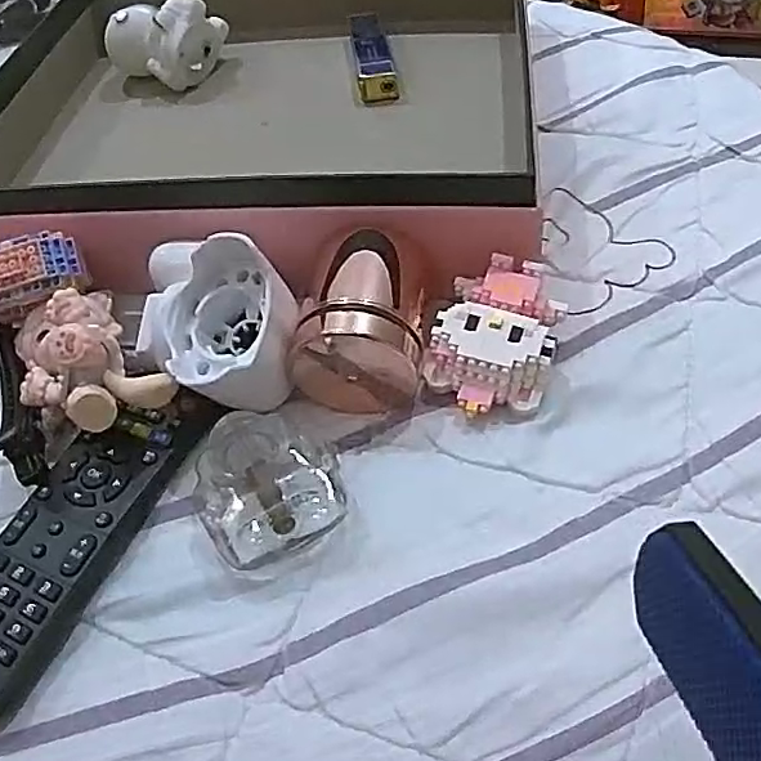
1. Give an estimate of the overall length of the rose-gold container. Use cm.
That's around 6.8 cm.
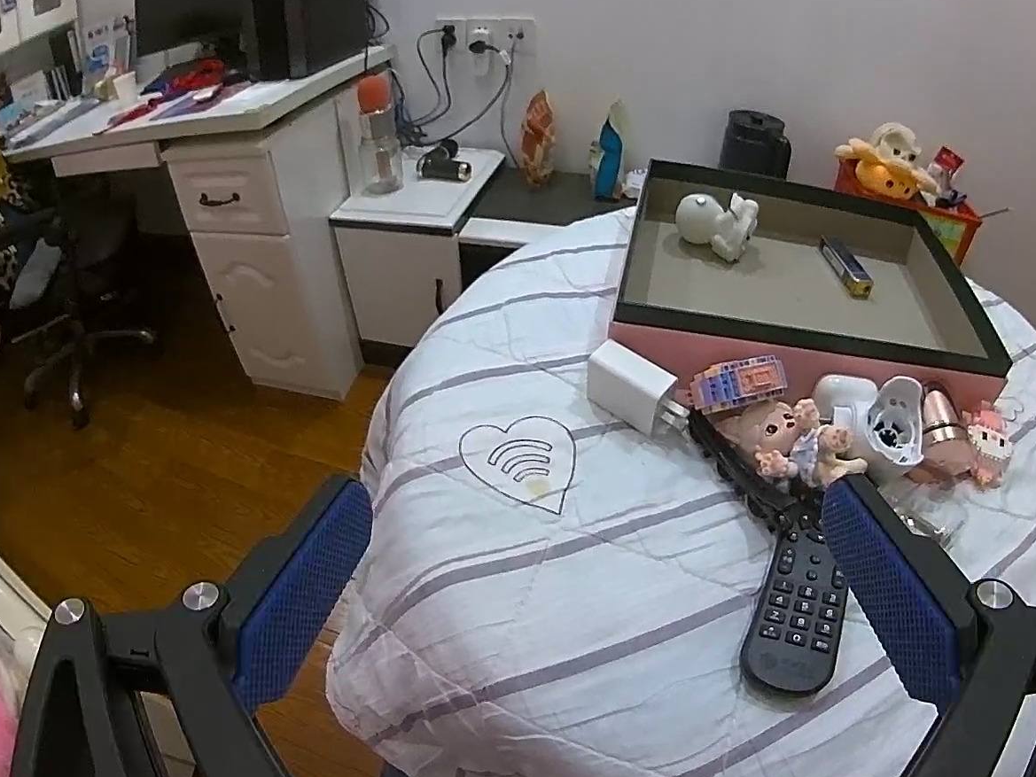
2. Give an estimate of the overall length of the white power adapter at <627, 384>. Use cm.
That's around 6.5 cm.
